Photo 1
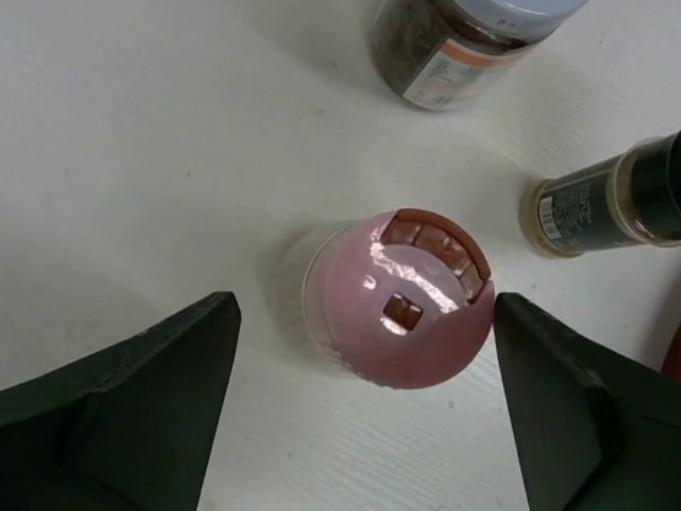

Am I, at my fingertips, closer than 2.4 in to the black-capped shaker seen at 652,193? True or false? False
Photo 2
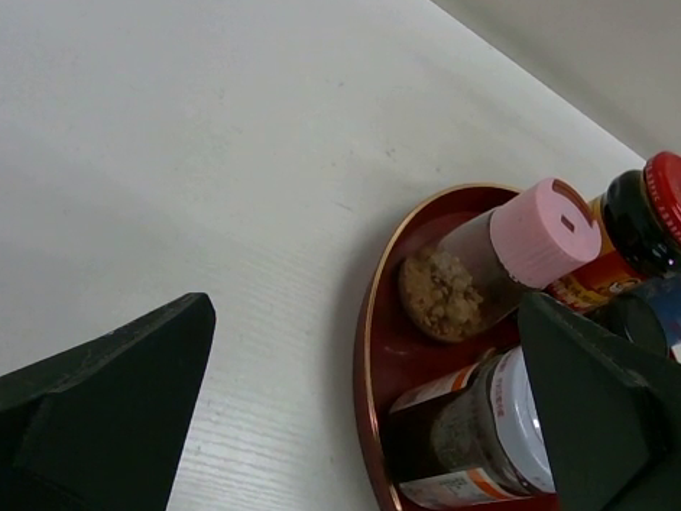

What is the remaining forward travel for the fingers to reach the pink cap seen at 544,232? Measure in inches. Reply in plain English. Estimated 3 in.
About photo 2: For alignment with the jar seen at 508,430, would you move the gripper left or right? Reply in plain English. Right, no doubt.
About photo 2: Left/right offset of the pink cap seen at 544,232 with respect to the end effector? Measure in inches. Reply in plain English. My estimate is 3 in to the right.
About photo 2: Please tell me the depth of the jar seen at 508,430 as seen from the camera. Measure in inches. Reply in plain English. 9 in from the camera.
